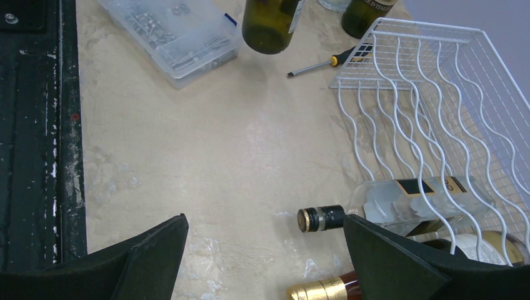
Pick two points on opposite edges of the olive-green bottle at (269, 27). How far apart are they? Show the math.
Physical span ≈ 7.1 cm
Opposite edges: (242, 27), (295, 27)
Span in pixels = 295 − 242 = 53 px
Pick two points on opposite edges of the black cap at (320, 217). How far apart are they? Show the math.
Physical span ≈ 2.7 cm
Opposite edges: (320, 207), (322, 230)
Span in pixels = √((322 − 320)² + (230 − 207)²) = 23 px
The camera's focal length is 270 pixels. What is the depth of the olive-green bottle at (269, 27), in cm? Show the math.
Distance from the camera = focal length × physical span / span in pixels = 270 × 7.1 / 53 = 36.2 cm
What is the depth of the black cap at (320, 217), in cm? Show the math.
Distance from the camera = focal length × physical span / span in pixels = 270 × 2.7 / 23 = 31.7 cm
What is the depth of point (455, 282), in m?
0.060
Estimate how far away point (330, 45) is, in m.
0.535
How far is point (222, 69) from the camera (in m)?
0.439
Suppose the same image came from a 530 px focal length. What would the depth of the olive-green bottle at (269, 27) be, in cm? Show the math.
Distance from the camera = focal length × physical span / span in pixels = 530 × 7.1 / 53 = 71.0 cm
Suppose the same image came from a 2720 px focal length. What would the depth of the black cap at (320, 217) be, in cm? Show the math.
Distance from the camera = focal length × physical span / span in pixels = 2720 × 2.7 / 23 = 319.3 cm
